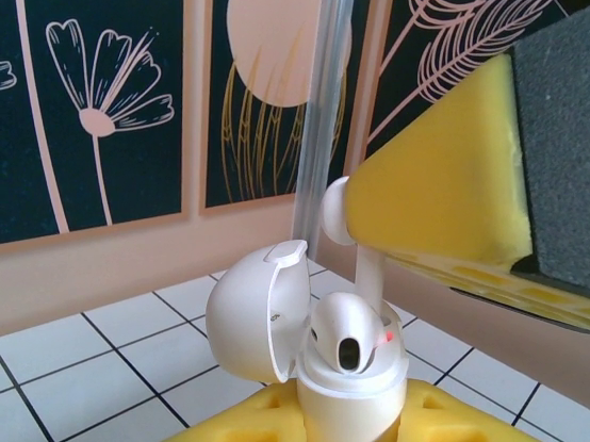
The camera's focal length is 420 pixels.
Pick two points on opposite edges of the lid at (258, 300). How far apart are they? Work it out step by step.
Physical size ≈ 2.4 cm
Edge pixels: (258, 250), (258, 380)
Apparent size = 380 - 250 = 130 px
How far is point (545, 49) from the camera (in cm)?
6.3
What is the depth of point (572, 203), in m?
0.06
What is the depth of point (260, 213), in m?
0.78
